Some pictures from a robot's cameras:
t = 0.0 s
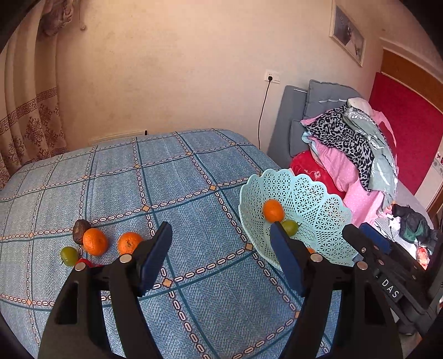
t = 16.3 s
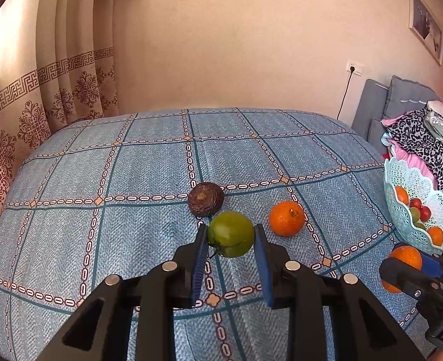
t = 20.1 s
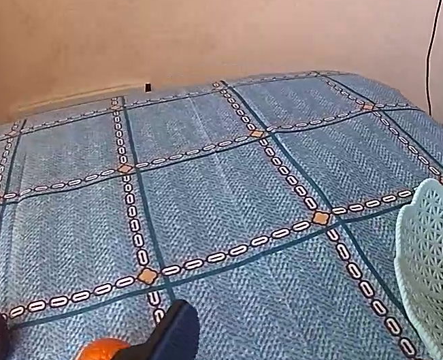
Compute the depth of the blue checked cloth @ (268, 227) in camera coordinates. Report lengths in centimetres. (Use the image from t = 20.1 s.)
Looking through the camera, the blue checked cloth @ (268, 227) is about 29.4 centimeters away.
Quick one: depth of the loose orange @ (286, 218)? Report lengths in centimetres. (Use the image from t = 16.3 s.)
The distance between the lens and the loose orange @ (286, 218) is 18.5 centimeters.
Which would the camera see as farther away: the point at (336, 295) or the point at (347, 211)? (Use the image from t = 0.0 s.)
Between the point at (336, 295) and the point at (347, 211), the greater distance from the camera belongs to the point at (347, 211).
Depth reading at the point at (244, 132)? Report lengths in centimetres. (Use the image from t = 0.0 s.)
Along the camera's viewing axis, the point at (244, 132) is 141.6 centimeters out.
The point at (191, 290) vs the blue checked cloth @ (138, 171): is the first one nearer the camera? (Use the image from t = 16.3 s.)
Yes.
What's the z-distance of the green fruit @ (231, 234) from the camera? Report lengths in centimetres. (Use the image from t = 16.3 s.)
The depth of the green fruit @ (231, 234) is 10.9 centimeters.
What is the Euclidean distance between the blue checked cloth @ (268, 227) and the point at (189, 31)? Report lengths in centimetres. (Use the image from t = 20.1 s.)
The actual distance between the blue checked cloth @ (268, 227) and the point at (189, 31) is close to 90.0 centimeters.
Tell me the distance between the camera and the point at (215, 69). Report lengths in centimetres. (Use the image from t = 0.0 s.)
The depth at the point at (215, 69) is 96.9 centimeters.
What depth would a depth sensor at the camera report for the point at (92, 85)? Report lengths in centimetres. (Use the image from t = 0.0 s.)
Along the camera's viewing axis, the point at (92, 85) is 67.1 centimeters out.
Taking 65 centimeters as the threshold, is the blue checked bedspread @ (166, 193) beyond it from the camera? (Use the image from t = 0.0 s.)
No.
